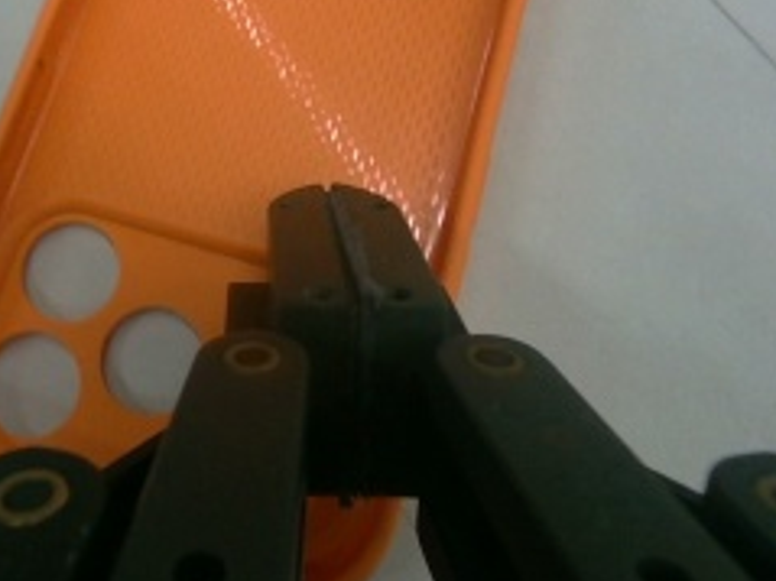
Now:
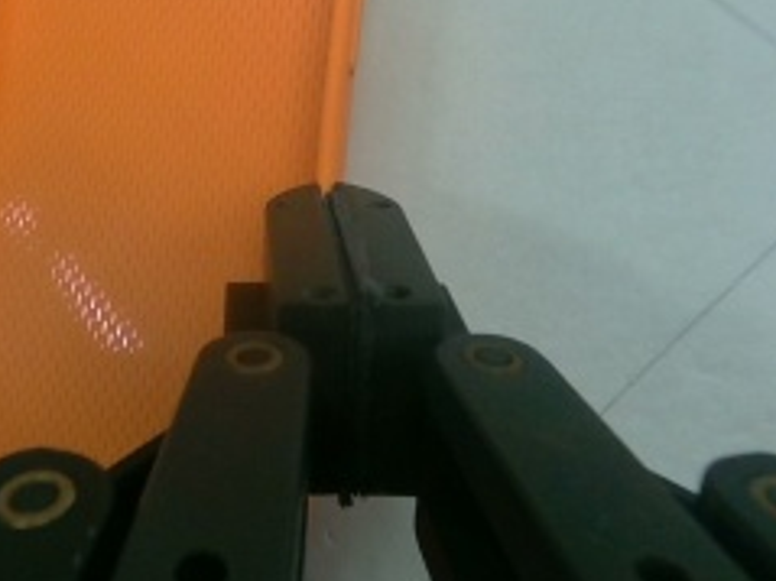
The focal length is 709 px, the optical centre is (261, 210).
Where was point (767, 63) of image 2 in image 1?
out of view
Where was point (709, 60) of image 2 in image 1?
out of view
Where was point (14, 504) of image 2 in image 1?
on the gripper
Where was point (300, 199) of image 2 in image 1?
on the gripper
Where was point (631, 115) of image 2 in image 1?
out of view
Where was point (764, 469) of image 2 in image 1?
on the gripper
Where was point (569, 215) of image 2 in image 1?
out of view
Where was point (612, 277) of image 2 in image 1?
out of view
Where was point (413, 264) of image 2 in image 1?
on the gripper
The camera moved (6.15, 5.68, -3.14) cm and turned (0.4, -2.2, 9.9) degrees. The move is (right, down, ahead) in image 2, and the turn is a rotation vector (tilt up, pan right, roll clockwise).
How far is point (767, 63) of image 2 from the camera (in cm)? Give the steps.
In image 1: out of view, so can't triangulate
Depth ≈ 12.0 cm
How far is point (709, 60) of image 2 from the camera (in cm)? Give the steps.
In image 1: out of view, so can't triangulate
Depth ≈ 12.2 cm
